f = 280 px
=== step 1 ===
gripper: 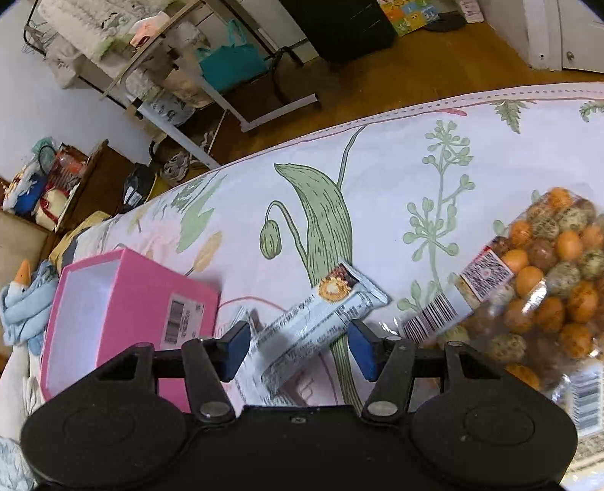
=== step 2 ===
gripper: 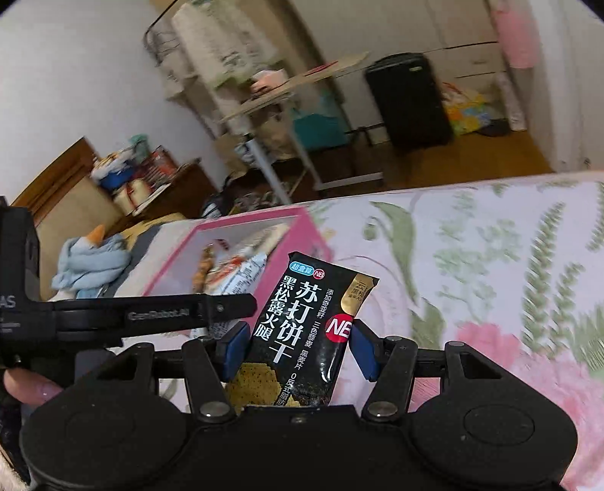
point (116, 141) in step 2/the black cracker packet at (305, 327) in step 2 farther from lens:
point (116, 141) in step 2
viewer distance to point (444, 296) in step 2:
30.7 cm
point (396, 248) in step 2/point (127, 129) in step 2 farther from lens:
point (127, 129) in step 2
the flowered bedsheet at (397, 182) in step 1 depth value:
20.6 cm
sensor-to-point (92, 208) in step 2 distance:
114.4 cm
